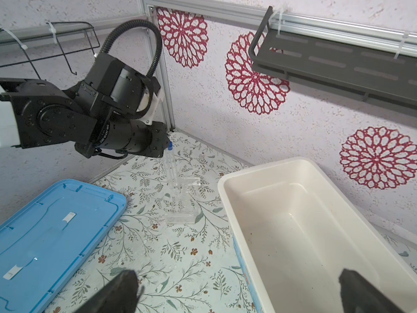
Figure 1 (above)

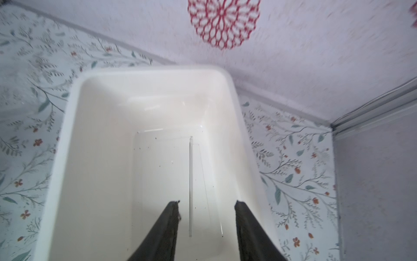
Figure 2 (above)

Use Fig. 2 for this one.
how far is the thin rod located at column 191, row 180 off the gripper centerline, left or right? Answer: 3.5 centimeters left.
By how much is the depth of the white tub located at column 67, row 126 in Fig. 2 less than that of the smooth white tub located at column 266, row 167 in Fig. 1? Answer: 30.0 centimeters.
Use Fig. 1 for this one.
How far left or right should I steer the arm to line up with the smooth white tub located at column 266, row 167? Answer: 6.4 centimeters right.
